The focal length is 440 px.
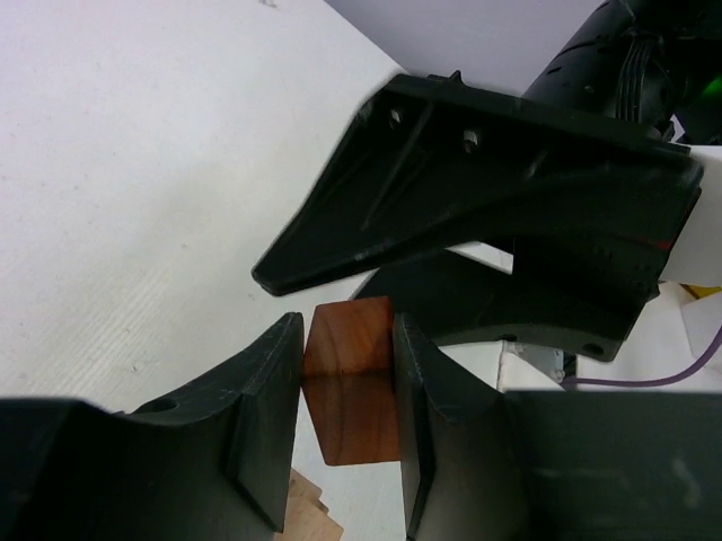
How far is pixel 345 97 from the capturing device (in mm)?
547

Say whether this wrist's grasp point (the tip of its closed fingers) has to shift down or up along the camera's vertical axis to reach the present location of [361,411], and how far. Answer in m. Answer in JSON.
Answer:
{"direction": "down", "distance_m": 0.023}

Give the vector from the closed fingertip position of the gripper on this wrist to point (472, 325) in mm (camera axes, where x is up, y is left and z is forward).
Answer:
(4, -50, 28)

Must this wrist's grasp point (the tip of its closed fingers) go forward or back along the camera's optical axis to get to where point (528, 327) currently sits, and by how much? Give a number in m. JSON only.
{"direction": "forward", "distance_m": 0.027}

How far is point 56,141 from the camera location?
12.83 inches

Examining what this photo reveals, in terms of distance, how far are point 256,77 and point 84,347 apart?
333mm

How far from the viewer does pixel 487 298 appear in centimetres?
18.2

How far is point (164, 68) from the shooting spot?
1.348ft

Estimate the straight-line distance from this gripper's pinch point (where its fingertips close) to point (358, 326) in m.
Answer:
0.01

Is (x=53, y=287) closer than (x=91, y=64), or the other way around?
(x=53, y=287)

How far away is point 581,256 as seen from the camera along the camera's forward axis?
0.533ft

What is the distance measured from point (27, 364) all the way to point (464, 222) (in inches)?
10.77

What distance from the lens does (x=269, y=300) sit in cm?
36.7

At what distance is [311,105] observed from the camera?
505 mm

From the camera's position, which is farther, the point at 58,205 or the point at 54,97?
the point at 54,97

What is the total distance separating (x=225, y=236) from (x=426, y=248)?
0.28 m

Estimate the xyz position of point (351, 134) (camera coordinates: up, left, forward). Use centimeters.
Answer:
(4.8, 0.6, 15.0)

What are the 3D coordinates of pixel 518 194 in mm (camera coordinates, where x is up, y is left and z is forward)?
(22, -42, 122)

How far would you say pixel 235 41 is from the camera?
0.48 m

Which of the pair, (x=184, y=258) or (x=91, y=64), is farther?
(x=91, y=64)

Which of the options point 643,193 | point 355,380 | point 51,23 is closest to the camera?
point 643,193

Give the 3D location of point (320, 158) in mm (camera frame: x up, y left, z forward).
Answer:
(125, 51, 476)

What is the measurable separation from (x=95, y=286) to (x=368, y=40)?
0.53 metres

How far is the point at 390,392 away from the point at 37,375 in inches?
9.23

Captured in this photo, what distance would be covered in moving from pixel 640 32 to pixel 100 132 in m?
0.37

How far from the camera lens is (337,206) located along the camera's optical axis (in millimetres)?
146

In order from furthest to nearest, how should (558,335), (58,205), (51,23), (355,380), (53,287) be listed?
(51,23), (58,205), (53,287), (558,335), (355,380)
